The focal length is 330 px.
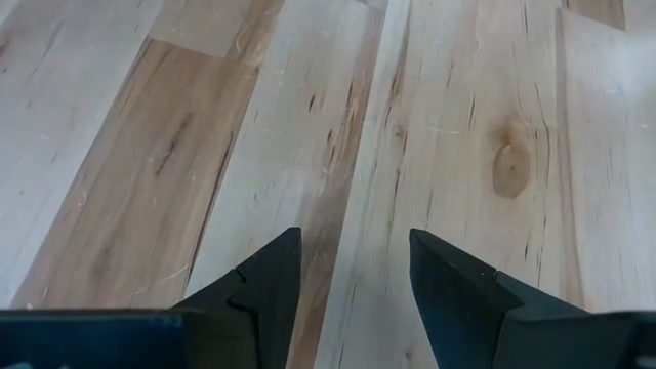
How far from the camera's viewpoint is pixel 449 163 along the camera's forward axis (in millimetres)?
133

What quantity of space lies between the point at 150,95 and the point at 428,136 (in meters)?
0.106

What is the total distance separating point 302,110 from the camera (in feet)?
0.417

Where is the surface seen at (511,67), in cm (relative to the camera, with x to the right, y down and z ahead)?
(8.5, -5.6, 15.4)

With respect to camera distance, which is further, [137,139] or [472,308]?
[137,139]

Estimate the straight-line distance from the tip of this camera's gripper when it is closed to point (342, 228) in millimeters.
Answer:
11

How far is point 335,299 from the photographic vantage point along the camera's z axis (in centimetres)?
11.0

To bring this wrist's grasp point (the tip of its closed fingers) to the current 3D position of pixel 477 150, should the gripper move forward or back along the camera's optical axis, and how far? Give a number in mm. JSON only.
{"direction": "forward", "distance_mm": 28}

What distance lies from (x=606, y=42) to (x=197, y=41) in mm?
202

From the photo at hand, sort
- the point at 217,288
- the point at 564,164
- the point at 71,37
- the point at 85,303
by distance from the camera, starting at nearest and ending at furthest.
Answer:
the point at 217,288, the point at 85,303, the point at 71,37, the point at 564,164

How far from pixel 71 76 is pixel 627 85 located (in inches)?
9.69

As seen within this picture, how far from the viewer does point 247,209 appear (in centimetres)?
11.3

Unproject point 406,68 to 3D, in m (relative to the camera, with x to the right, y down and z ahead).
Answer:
(0.033, -0.051, 0.143)

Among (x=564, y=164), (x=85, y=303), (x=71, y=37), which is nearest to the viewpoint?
(x=85, y=303)

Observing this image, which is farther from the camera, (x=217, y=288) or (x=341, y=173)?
(x=341, y=173)

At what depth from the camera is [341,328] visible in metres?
0.108

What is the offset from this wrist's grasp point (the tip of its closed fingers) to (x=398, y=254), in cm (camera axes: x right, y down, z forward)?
(1.4, 0.5, 0.9)

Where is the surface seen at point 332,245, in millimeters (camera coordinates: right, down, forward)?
(1, 20, 115)

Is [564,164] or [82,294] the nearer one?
[82,294]

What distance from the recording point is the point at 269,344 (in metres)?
0.068

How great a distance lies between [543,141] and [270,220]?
4.86 inches

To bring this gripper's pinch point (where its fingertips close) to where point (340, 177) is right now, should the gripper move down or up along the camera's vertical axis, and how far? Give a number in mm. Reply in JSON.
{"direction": "up", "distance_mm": 23}

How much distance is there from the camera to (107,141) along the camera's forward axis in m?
0.110

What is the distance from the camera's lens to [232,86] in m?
0.124

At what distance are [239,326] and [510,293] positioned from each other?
0.051 meters

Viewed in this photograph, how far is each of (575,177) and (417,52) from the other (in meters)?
0.088

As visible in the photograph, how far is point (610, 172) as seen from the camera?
0.486 ft
